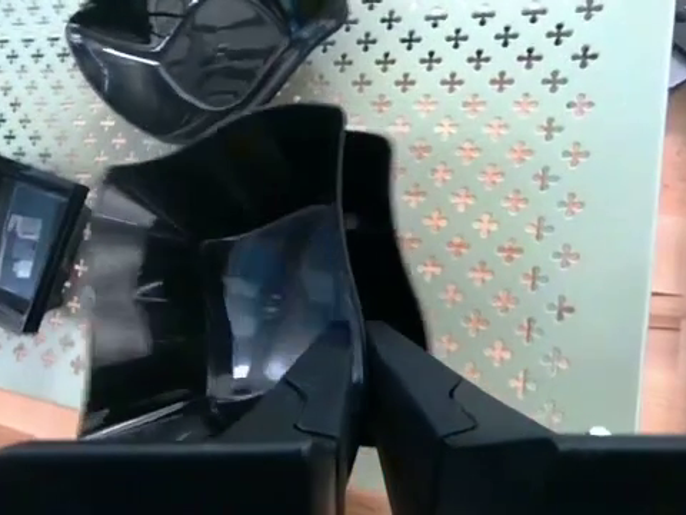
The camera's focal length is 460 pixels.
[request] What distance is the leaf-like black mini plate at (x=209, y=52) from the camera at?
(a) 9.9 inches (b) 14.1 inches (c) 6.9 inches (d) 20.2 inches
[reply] c
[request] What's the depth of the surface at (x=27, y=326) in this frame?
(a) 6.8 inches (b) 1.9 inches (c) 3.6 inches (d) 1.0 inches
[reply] a
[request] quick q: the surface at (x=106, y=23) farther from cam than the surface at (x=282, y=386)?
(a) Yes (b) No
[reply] a
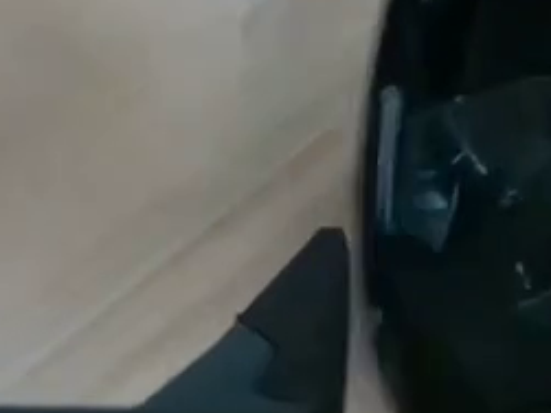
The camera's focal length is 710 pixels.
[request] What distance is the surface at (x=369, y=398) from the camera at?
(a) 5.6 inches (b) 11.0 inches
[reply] a
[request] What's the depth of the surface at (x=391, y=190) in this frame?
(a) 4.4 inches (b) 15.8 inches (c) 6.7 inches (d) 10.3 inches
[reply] a
